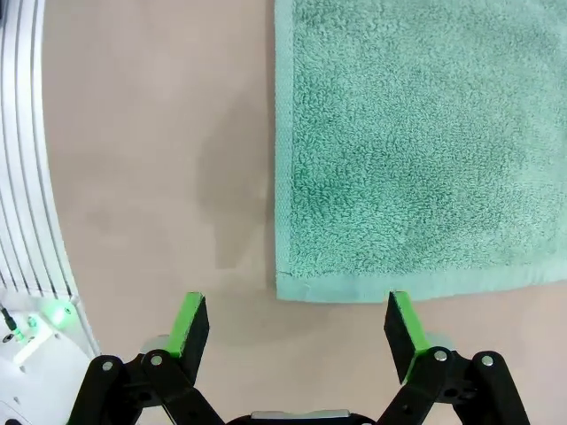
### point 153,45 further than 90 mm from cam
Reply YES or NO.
YES

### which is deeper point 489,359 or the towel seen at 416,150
The more distant is the towel seen at 416,150.

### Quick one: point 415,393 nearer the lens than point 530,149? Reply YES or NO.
YES

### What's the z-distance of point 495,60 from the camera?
Maybe 123 mm.

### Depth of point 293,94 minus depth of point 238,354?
-50 mm.

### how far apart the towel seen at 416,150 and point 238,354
Estimated: 153 mm.

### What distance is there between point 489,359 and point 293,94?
They're about 129 mm apart.

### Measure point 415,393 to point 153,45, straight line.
Approximately 169 mm.

